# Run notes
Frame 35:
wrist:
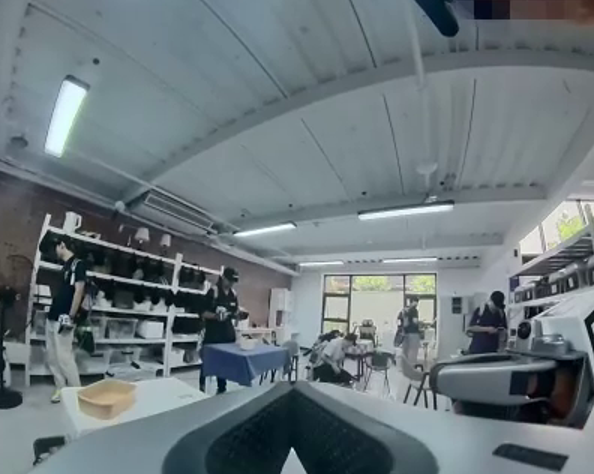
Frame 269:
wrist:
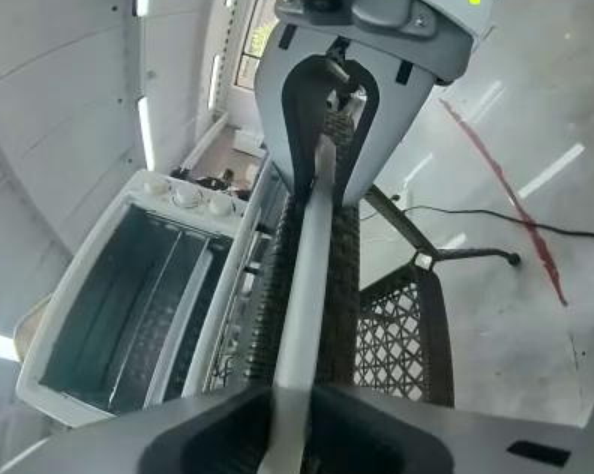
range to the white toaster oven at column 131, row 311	0.4m
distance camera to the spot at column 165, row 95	3.3m
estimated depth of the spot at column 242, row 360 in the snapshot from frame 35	1.9m
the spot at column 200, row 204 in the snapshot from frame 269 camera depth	0.4m
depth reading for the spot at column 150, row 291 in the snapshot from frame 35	3.0m
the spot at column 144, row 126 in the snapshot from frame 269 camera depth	2.6m
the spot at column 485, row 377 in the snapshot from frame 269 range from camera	0.5m
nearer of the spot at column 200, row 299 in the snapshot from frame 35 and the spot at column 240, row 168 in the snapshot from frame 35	the spot at column 240, row 168 in the snapshot from frame 35
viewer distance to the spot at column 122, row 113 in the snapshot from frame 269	2.5m
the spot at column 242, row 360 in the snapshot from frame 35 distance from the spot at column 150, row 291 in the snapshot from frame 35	2.1m
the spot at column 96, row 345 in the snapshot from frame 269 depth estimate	0.3m
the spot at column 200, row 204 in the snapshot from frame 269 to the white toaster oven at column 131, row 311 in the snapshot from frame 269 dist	0.3m
